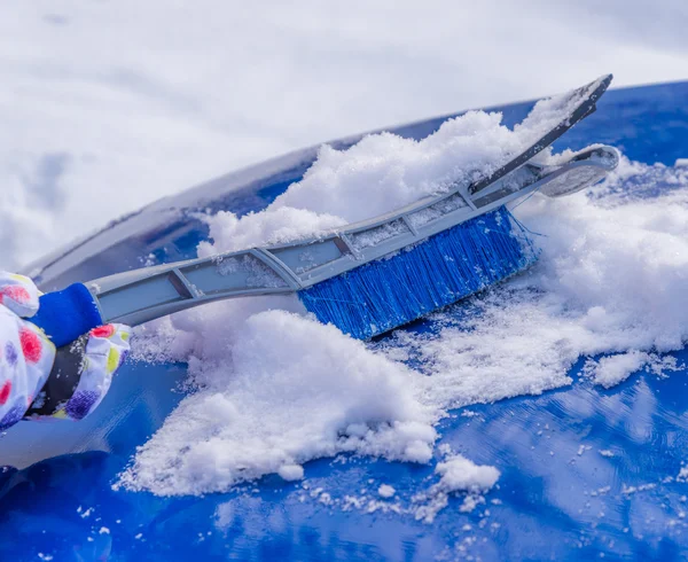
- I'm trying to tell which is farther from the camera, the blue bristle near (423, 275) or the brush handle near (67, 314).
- The blue bristle, it's more distant.
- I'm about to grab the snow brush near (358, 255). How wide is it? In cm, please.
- Around 8.1 cm across.
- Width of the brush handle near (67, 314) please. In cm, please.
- Something like 3.1 cm.
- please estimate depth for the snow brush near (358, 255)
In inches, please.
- About 34.7 in from the camera.
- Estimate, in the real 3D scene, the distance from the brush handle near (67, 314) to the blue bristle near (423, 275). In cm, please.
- My estimate is 27.5 cm.
